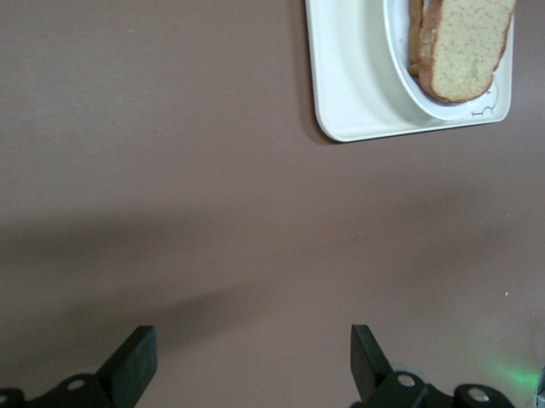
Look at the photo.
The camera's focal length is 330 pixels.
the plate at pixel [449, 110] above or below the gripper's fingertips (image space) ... above
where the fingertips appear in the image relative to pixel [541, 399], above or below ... above
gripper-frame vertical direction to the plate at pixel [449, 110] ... up
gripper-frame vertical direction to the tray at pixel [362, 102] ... up
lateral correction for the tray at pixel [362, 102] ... right
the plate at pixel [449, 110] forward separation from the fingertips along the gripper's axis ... 25 cm
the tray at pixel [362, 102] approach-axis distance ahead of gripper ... 20 cm
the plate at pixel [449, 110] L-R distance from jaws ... 22 cm right
